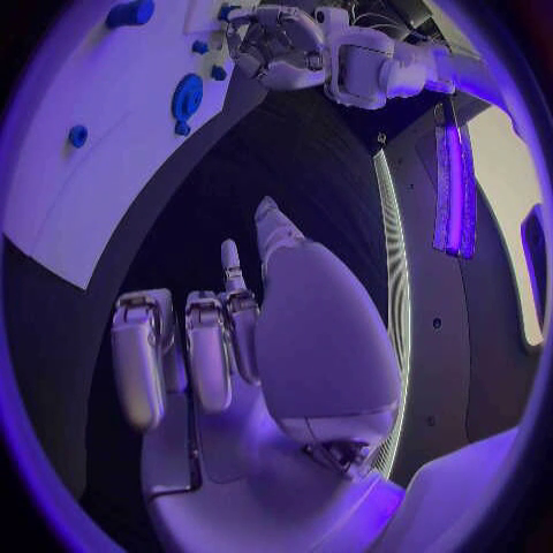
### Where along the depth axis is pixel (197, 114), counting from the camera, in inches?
8.2 inches

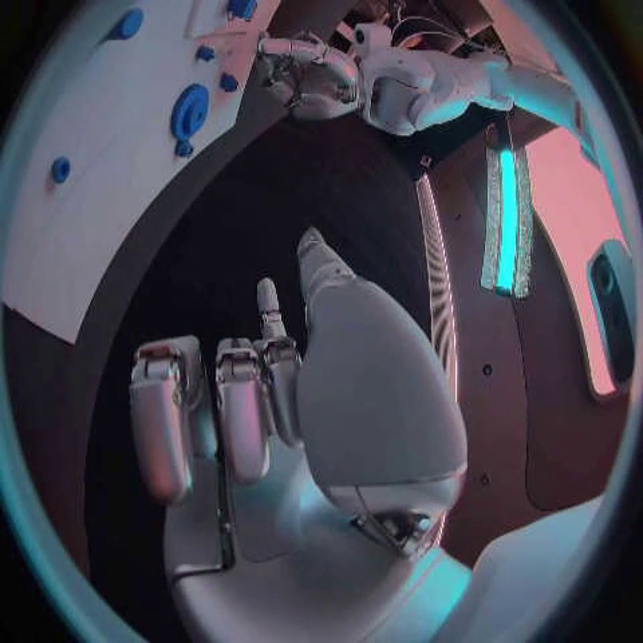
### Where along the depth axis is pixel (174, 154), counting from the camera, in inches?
6.4 inches

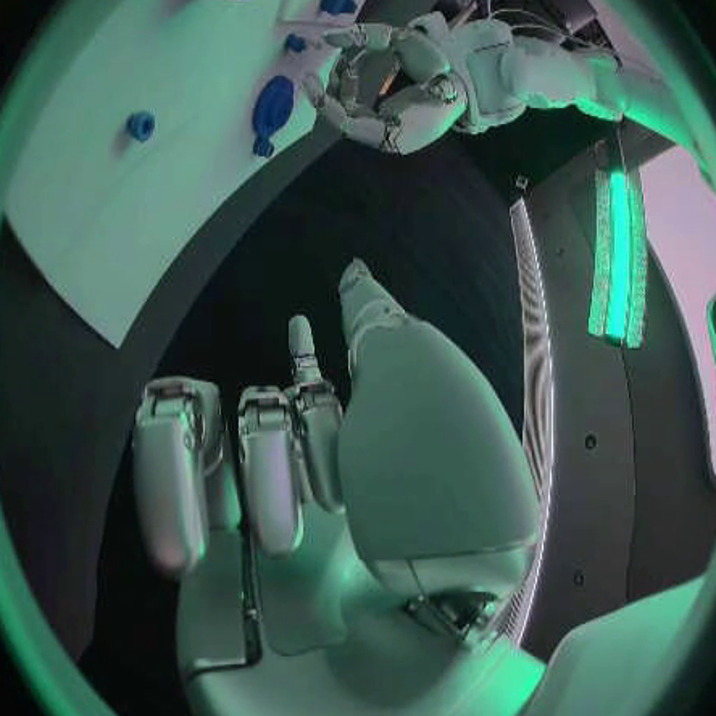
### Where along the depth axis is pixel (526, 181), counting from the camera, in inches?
72.4 inches

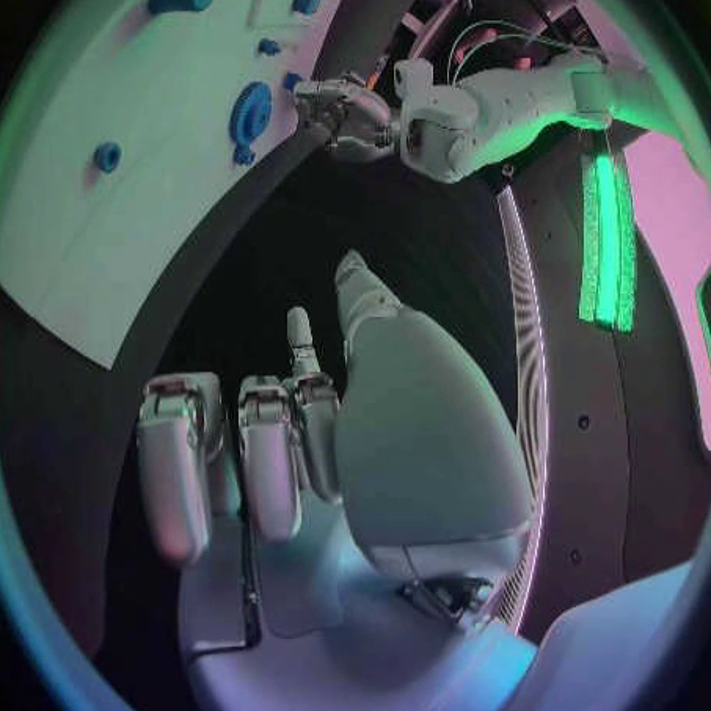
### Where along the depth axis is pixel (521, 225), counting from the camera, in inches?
63.6 inches

